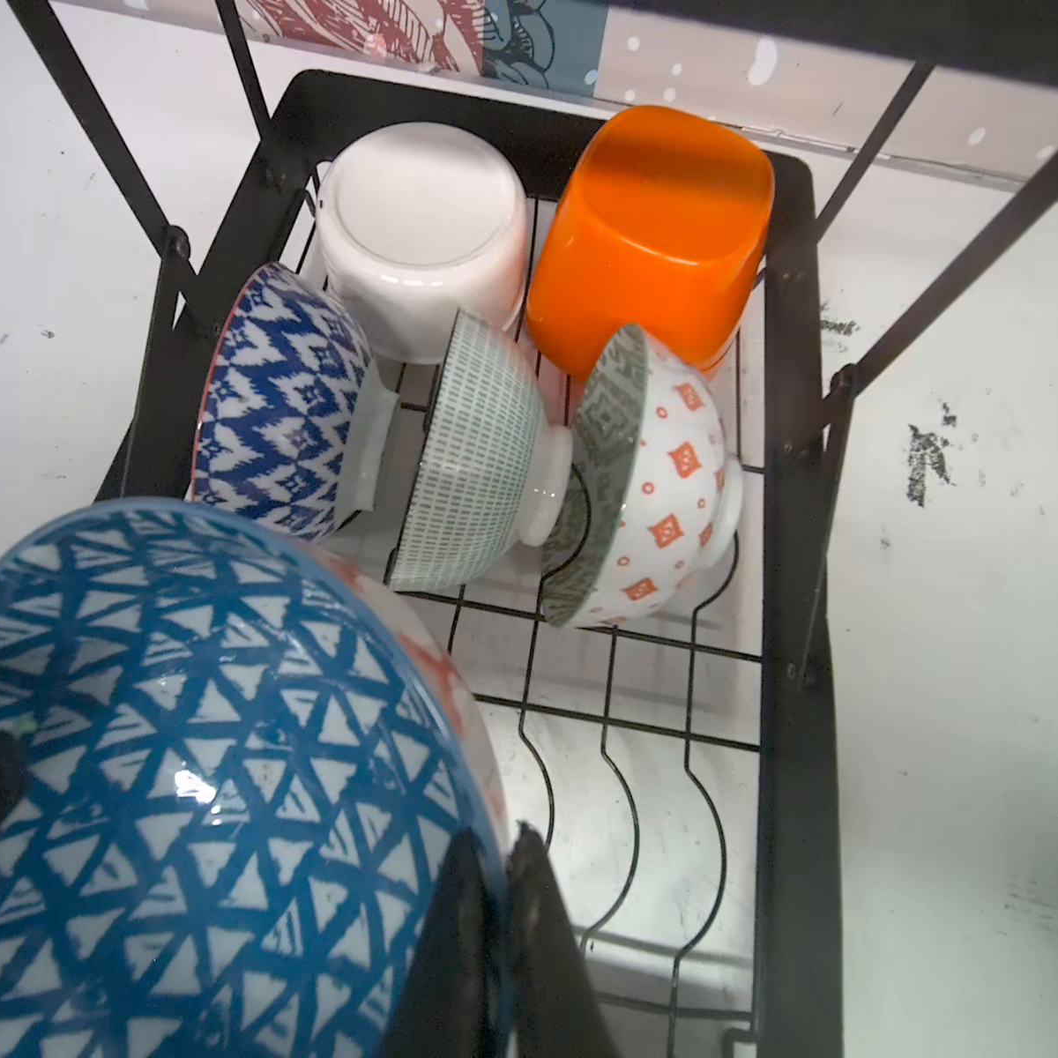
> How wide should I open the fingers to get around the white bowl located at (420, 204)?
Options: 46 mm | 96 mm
96 mm
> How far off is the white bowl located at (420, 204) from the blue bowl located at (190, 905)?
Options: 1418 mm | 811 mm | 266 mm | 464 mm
266 mm
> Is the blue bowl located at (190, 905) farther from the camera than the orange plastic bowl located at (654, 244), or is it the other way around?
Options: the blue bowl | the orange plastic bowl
the orange plastic bowl
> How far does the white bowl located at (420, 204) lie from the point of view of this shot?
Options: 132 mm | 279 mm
279 mm
